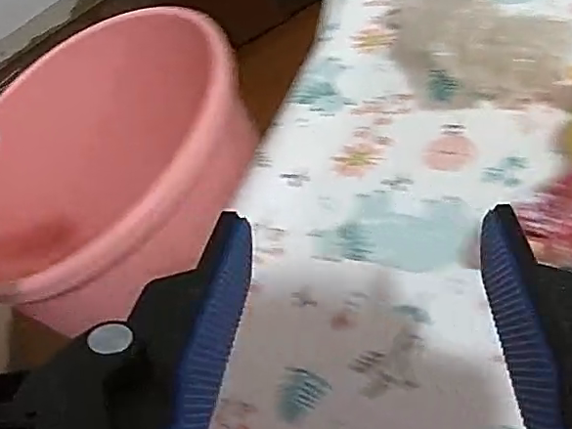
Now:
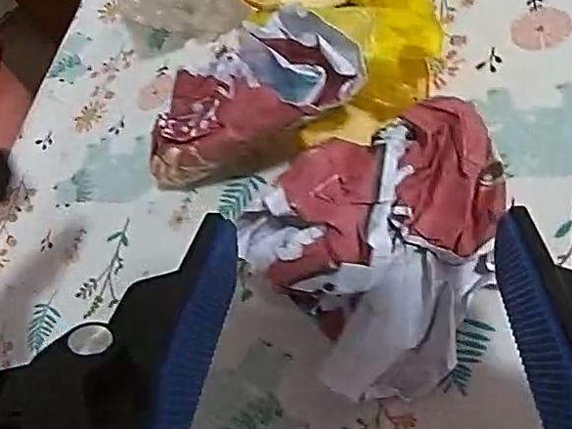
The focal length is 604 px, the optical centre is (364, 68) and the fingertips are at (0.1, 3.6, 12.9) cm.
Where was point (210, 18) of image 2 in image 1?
[525, 85]
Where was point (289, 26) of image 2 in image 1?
out of view
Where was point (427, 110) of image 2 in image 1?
out of view
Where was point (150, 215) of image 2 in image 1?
[457, 294]
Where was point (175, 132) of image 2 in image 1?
[540, 226]
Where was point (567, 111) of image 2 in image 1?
out of view
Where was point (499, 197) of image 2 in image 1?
out of view
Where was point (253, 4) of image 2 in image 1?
out of view
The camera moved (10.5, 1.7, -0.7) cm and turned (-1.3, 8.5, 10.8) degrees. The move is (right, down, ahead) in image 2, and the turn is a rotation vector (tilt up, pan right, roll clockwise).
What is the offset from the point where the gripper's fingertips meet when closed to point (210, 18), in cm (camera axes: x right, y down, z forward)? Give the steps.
Same point in image 1: (525, 85)
Lens distortion: small
With the camera's turn undone = (525, 85) rotated by (1.3, -8.5, -10.8) degrees = (432, 50)
Shift in x = 432 - 210 = 222 px
Pixels from centre = 432 - 364 = 68 px
Depth = (focal length × move right - pixels from centre × move ahead) / shift = (604 × 10.5 - 68 × (-0.7)) / 222 = (6342 - (-47.6)) / 222 = 6389.6 / 222 = 28.8 cm
Right of the camera ≈ -7.5 cm
Down from the camera ≈ -2.5 cm
From the fingertips = (right, down, depth) - fingertips = (-7.5, -2.5, 28.8) - (0.1, 3.6, 12.9) = (-7.6, -6.1, 15.9) cm
Between the fingers? no
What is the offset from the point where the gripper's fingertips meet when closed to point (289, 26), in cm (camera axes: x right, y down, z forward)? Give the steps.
Same point in image 1: out of view, so can't triangulate
Depth by eye ≈ 20.6 cm
Right of the camera = (x - centre x) × depth / focal length = (289 - 364) × 20.6 / 604 = -2.6 cm
Down from the camera = (y - centre y) × depth / focal length = (26 - 68) × 20.6 / 604 = -1.4 cm
From the fingertips = (right, down, depth) - fingertips = (-2.6, -1.4, 20.6) - (0.1, 3.6, 12.9) = (-2.7, -5.0, 7.7) cm
Between the fingers? no
